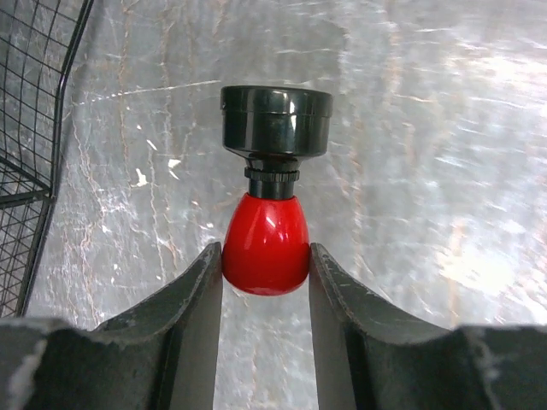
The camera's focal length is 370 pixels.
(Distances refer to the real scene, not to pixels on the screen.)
As the crow flies, the spot at pixel column 283, row 269 to the spot at pixel column 62, row 311 is 21 cm.
The distance between the lens and the spot at pixel column 24, row 23 is 23 cm.
From where the picture was taken, the spot at pixel column 267, row 358 is about 23 cm away.
The distance between the camera and the spot at pixel column 235, row 327 comes out to 23 cm.
The camera sees the spot at pixel column 62, row 311 at a depth of 27 cm.
The spot at pixel column 283, row 269 appears at a camera distance of 14 cm.
From where the picture was taken, the spot at pixel column 233, row 272 is about 14 cm away.
The spot at pixel column 82, row 209 appears at a camera distance of 24 cm.
